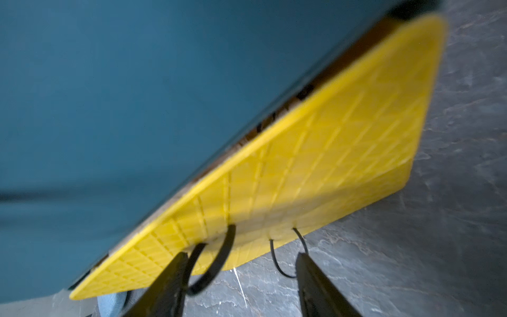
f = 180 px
My fingers vs the black loop handle at <282, 273>: how far apart, left to right?
Answer: 3.5 centimeters to the right
What's the approach-axis offset to the black loop handle at <282, 273> from the fingertips?
Answer: About 4.0 centimeters
